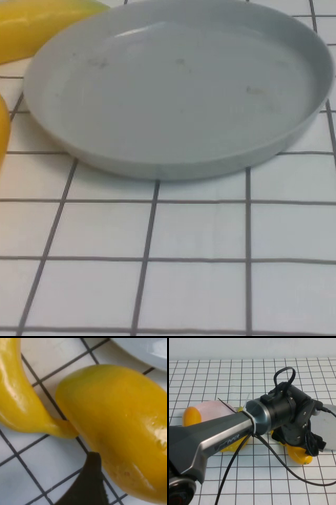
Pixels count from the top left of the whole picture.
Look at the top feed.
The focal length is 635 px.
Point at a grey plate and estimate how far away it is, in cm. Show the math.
Pixel: (183, 85)
Endpoints: (24, 94), (332, 82)
Size in pixels = sqrt((332 - 24)^2 + (94 - 82)^2) = 308 px
Physical size ≈ 18.9 cm
Distance from the camera = focal length * physical size / size in pixels = 635 * 18.9 / 308 = 39.0 cm
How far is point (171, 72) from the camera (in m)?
0.425
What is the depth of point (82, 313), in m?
0.283
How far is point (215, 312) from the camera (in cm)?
28.0
